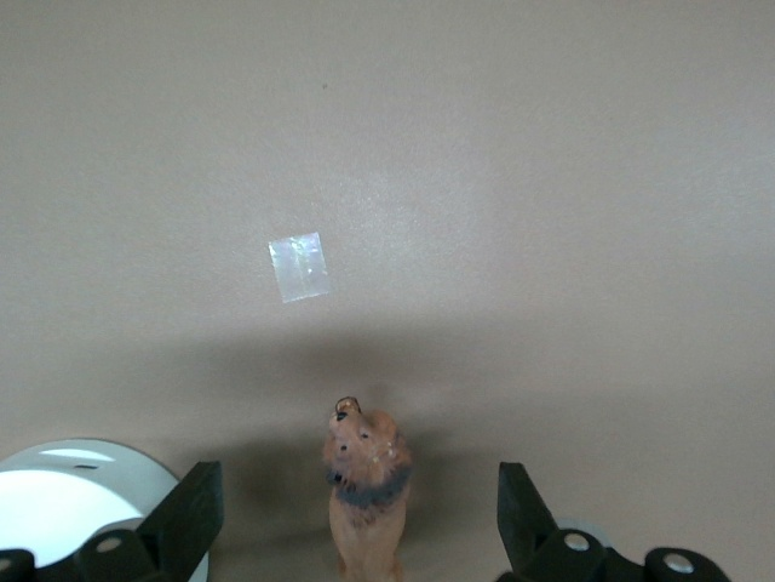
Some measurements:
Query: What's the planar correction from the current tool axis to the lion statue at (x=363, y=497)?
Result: You'd go 1 mm to the right and 6 mm down.
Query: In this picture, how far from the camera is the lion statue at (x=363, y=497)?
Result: The depth is 159 mm.
